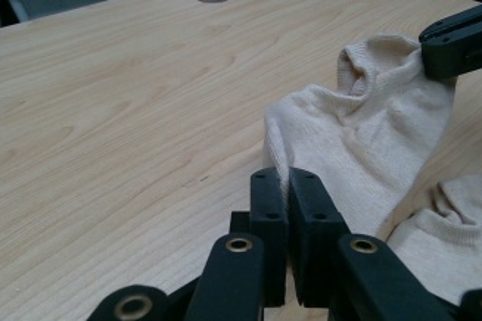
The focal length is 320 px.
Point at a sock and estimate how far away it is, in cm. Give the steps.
Pixel: (357, 134)
Endpoints: (304, 88), (424, 161)
Span in the image = √((424 − 304)² + (161 − 88)²) = 140 px
Physical span ≈ 7.5 cm
Distance from the camera = focal length × physical span ÷ span in the image = 320 × 7.5 ÷ 140 = 17.1 cm
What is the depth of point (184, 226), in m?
0.192
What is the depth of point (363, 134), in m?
0.169
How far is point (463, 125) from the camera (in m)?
0.253
